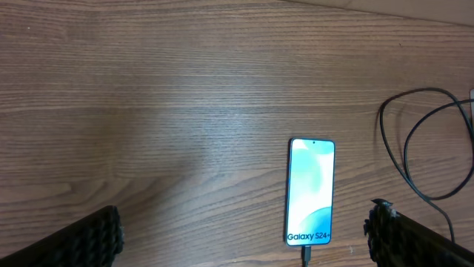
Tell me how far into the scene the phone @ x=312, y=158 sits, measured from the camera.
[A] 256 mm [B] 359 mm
B
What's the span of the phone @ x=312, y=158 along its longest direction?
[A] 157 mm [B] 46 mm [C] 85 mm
A
